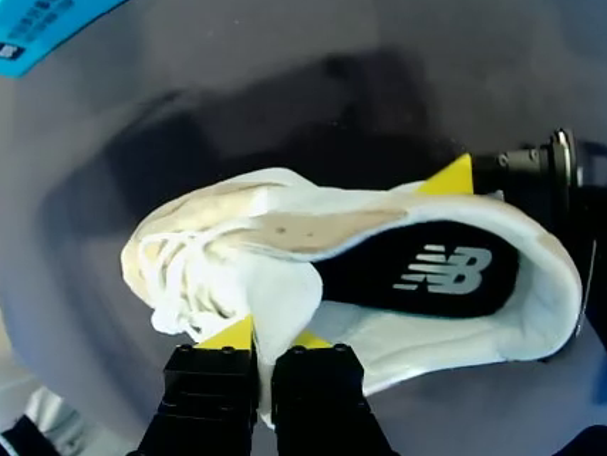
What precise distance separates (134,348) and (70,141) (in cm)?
26.5

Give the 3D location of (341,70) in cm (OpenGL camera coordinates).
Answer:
(3.1, 11.3, -19.6)

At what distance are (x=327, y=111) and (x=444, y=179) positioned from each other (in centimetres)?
10.0

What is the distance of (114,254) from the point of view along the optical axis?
27.5 cm

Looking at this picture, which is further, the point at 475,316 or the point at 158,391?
the point at 158,391

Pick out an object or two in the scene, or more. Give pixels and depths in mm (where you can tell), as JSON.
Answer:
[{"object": "black insole", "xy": [424, 269], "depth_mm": 167}, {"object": "tongue", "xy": [282, 299]}]

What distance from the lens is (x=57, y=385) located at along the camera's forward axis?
1.257ft

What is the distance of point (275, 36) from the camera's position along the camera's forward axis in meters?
0.202

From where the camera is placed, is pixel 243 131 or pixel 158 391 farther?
pixel 158 391

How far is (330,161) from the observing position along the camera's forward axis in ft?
0.684

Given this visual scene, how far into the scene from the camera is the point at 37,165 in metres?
0.303

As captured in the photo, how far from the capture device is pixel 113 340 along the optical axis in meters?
0.298

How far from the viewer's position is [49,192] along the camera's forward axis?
0.300 metres

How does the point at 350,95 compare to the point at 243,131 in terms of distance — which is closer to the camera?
the point at 350,95

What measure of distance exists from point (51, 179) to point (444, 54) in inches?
18.17

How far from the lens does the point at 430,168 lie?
0.193 meters

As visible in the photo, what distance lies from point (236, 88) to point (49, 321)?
47.4cm

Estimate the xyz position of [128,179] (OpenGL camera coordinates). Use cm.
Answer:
(-17.0, 4.5, -25.5)
